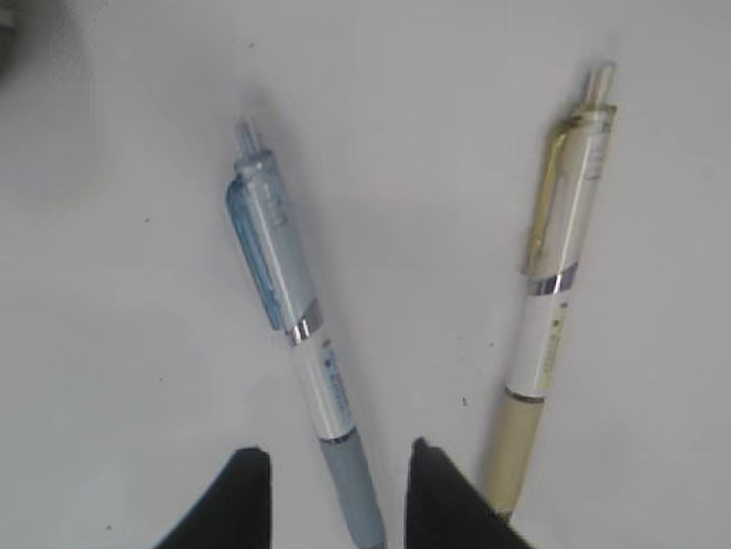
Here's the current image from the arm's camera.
distance, fingertips to the blue pen at column 301, row 340 (cm): 8.1
jaw tip to the yellowish pen at column 552, row 302 distance (cm): 10.6
